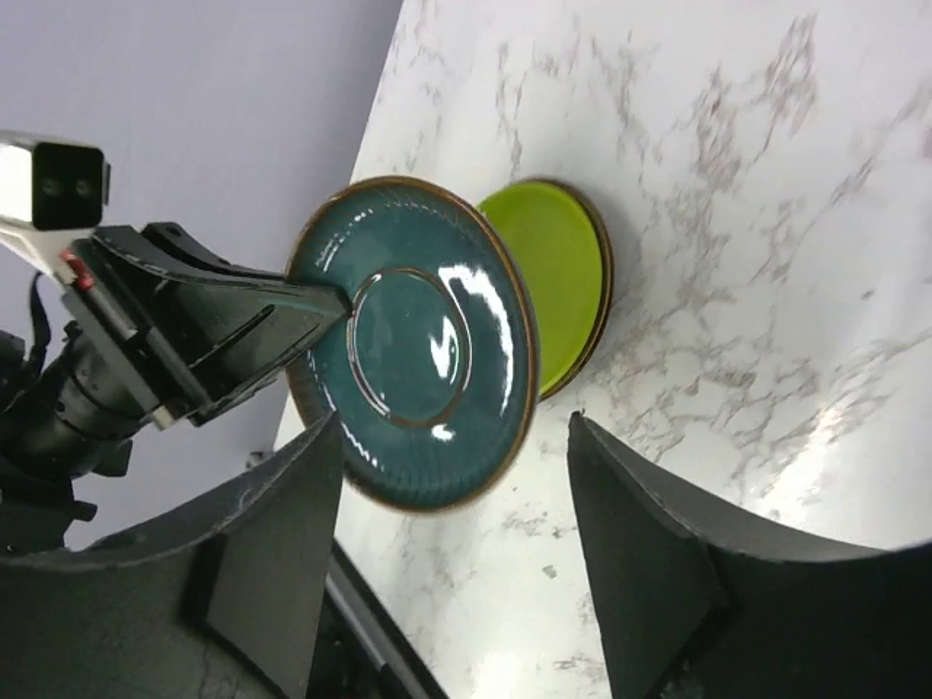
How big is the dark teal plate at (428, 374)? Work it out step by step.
Real span: about 13.3 cm
Opposite edges: (410, 178), (415, 508)
Span in pixels = sqrt((415 - 410)^2 + (508 - 178)^2) = 330 px
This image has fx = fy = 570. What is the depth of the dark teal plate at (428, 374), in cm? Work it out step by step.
Depth = focal length * real span / span in pixels = 570 * 13.3 / 330 = 23.0 cm
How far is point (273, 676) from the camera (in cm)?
9.3
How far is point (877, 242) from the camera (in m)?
0.252
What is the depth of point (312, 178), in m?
0.663
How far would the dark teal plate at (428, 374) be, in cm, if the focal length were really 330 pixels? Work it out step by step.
Depth = focal length * real span / span in pixels = 330 * 13.3 / 330 = 13.3 cm
